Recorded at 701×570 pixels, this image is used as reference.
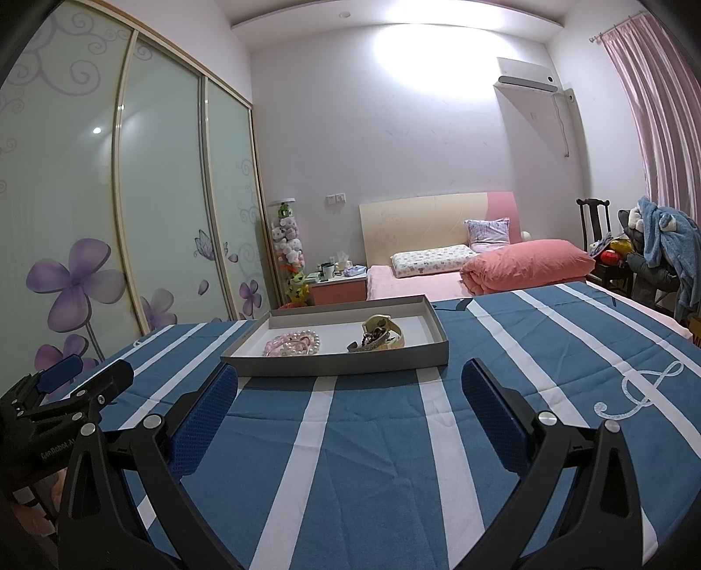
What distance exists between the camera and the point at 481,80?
1901mm

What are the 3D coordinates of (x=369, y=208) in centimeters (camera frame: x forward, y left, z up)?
(227.9, -16.7, 65.5)

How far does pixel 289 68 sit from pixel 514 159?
2415 millimetres

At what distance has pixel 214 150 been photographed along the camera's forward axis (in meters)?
1.581

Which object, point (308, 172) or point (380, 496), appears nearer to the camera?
point (380, 496)

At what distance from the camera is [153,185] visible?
103.3cm

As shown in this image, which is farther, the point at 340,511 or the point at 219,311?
the point at 219,311

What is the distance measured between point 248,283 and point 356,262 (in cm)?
97.4

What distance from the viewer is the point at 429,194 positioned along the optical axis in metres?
2.249

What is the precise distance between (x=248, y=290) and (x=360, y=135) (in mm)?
1652

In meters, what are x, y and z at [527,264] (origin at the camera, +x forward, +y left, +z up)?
(1.111, -0.859, 0.100)

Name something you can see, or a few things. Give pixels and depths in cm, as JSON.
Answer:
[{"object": "shallow grey tray", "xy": [342, 365], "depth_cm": 33.8}]

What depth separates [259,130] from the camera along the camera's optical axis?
2231mm

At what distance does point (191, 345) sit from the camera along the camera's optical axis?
505 mm

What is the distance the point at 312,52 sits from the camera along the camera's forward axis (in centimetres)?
198.8

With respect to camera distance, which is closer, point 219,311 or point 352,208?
point 219,311

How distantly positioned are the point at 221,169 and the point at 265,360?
1829 mm

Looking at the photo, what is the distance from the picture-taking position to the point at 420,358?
32.5 cm
